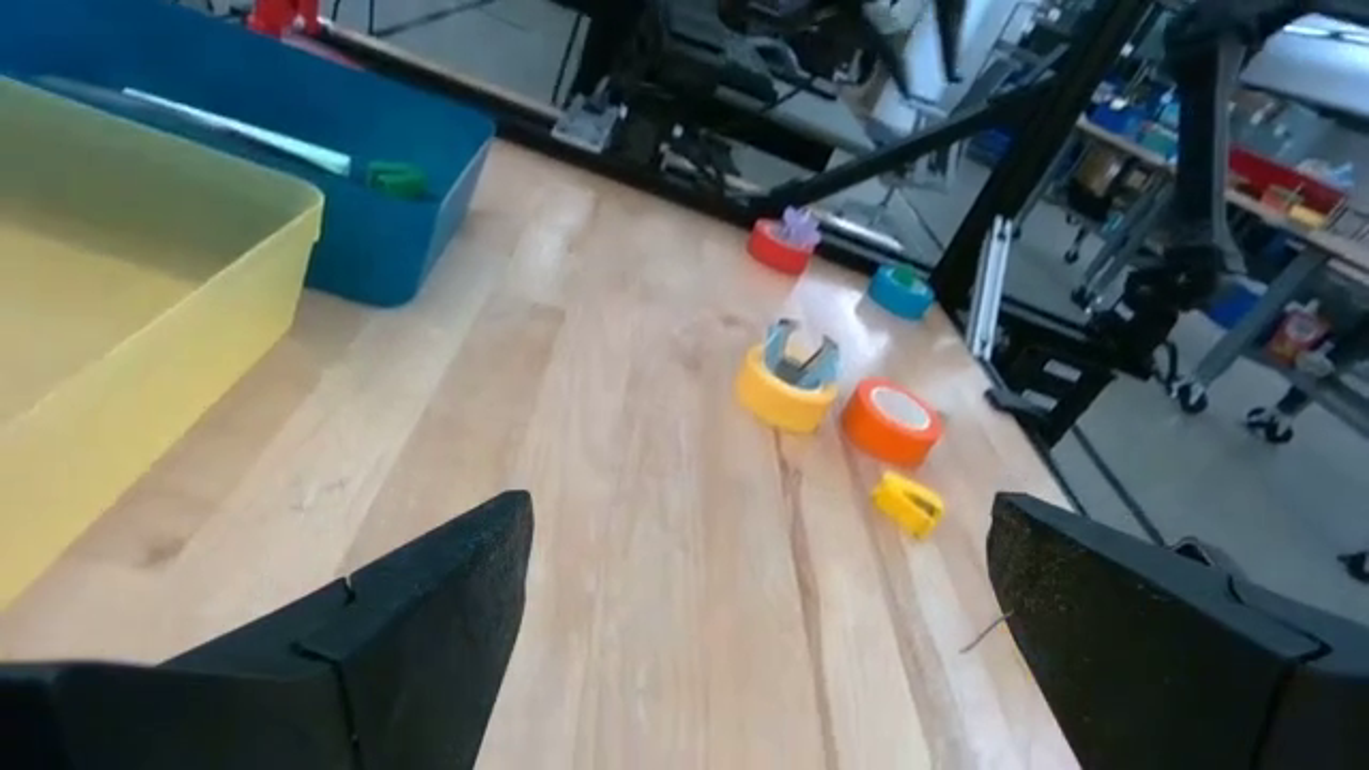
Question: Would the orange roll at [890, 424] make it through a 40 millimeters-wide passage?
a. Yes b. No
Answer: b

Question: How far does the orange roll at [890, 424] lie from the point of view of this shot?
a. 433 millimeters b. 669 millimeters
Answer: a

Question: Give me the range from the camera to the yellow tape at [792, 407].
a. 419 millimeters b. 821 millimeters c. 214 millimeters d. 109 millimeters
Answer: a

